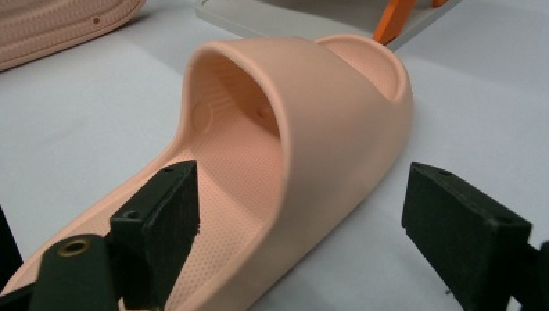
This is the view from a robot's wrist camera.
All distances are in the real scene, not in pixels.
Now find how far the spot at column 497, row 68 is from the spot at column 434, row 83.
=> They're about 5.4 centimeters apart.
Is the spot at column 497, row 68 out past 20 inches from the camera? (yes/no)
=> no
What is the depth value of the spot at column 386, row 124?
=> Roughly 16.0 centimeters.
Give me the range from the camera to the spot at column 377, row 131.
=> Maybe 15.4 centimeters.
